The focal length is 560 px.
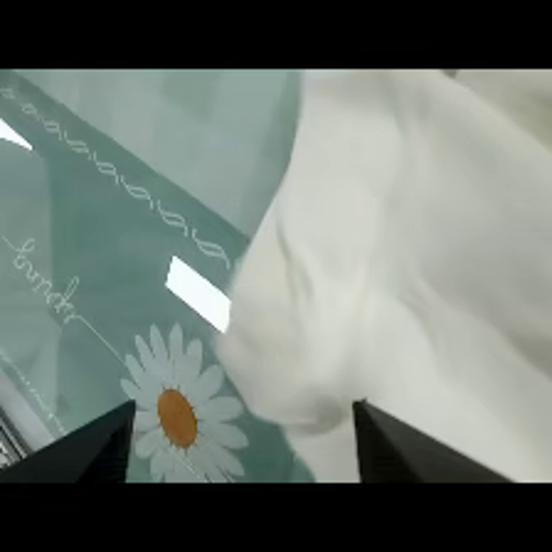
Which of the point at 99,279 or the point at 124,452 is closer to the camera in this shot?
the point at 124,452

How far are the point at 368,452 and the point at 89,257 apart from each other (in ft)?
0.94

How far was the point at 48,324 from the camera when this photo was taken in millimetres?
480

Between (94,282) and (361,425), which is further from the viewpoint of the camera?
(94,282)

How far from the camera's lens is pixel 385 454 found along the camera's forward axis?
6.53 inches

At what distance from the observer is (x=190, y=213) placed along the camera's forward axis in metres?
0.33

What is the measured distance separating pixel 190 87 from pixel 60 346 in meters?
0.26

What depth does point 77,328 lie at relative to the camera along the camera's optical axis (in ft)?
1.46

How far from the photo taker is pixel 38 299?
1.587 ft

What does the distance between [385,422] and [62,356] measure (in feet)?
1.16

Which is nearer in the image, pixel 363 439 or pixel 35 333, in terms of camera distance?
pixel 363 439

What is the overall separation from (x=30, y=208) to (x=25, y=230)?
0.078ft

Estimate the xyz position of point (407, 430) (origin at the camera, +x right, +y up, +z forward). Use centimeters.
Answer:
(5.0, -3.7, 16.7)

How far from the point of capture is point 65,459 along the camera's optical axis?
0.14 meters

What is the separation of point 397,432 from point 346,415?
0.11 meters

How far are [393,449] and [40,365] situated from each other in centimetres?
41.4

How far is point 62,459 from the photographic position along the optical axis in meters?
0.14

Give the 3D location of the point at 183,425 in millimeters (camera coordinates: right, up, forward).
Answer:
(-36, -77, 367)

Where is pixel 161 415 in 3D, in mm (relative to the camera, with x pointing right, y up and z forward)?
(-53, -74, 383)

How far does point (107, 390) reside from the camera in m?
0.43

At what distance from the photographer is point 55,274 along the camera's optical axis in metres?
0.45
